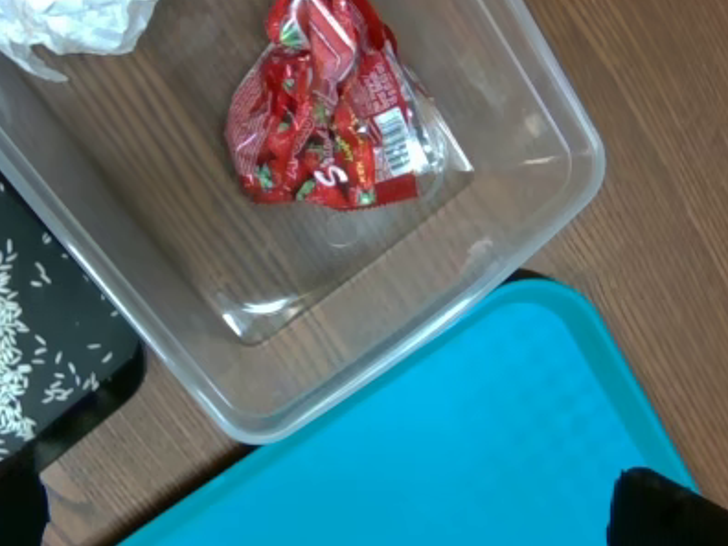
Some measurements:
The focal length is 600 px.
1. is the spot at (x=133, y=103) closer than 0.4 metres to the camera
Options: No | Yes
Yes
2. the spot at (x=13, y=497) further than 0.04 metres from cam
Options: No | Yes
Yes
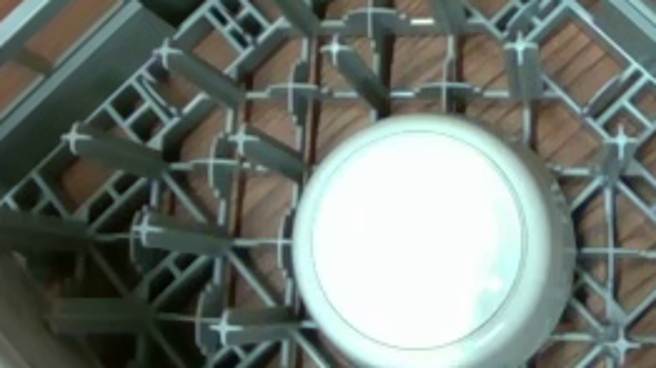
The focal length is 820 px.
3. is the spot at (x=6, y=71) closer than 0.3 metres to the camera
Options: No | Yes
No
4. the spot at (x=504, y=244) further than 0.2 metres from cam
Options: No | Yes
Yes
